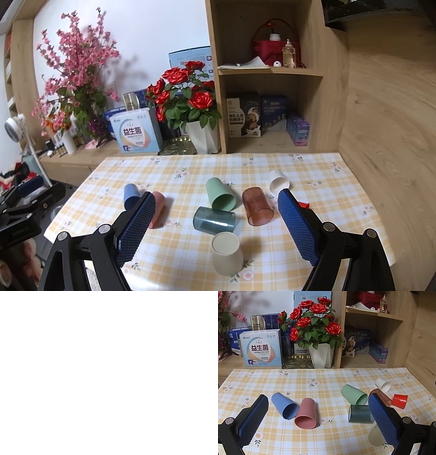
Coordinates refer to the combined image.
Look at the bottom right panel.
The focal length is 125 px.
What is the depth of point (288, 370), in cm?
70.5
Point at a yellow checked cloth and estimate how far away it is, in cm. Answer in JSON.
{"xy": [318, 443], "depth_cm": 32.8}
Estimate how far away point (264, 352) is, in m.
0.75
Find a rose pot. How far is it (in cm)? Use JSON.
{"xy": [320, 353], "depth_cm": 70.4}
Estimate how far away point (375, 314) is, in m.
0.60
